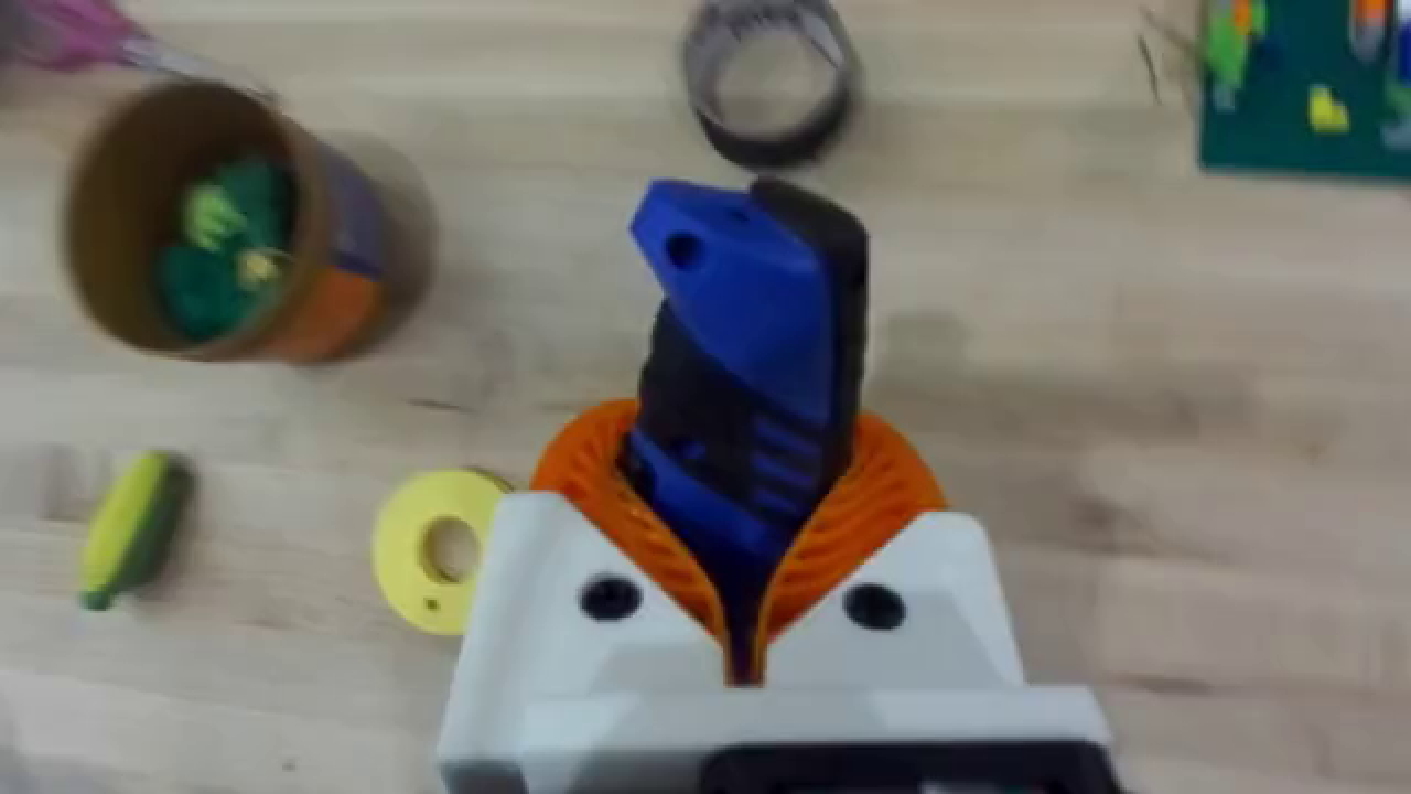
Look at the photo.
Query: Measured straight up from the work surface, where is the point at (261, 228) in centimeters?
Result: 6.7
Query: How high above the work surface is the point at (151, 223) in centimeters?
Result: 6.7
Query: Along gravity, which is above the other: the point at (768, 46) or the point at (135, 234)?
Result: point at (135, 234)
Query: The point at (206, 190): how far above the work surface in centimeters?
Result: 6.0
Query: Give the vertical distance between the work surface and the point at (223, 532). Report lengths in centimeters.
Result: 0.0
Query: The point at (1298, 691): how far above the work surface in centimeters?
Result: 0.0
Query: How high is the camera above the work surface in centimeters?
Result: 44.4
